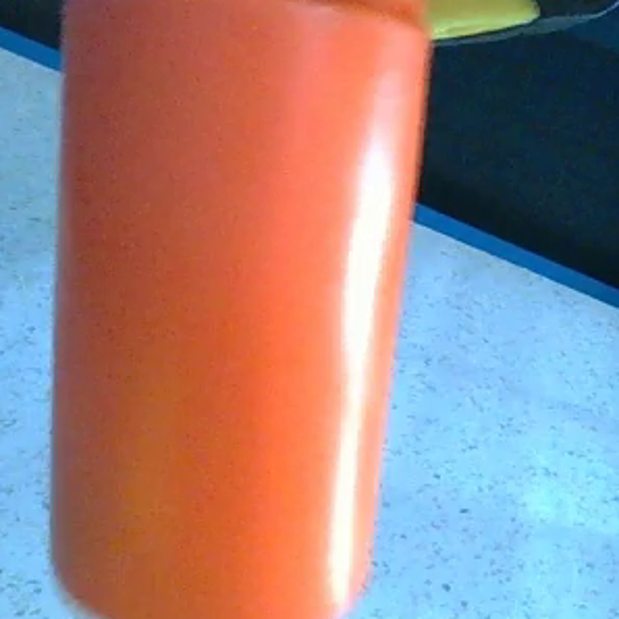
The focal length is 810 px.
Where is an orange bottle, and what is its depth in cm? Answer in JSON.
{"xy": [246, 98], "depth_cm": 9.4}
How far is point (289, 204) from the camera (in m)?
0.098
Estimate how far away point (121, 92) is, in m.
0.099
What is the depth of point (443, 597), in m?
0.350
